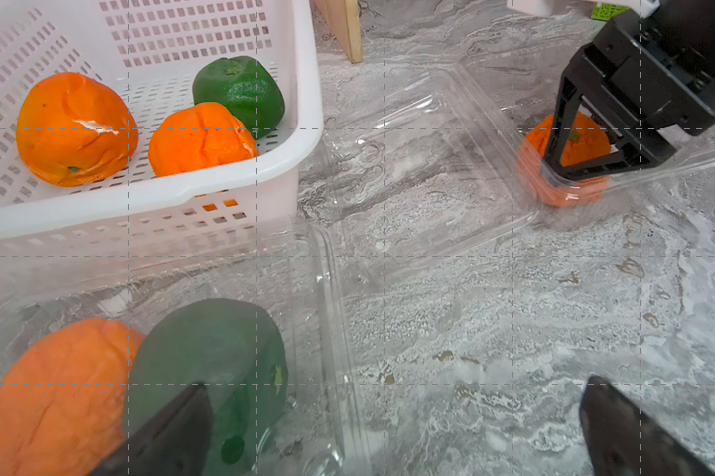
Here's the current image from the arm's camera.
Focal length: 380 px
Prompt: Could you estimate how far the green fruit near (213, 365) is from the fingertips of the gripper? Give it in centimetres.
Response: 9.9 centimeters.

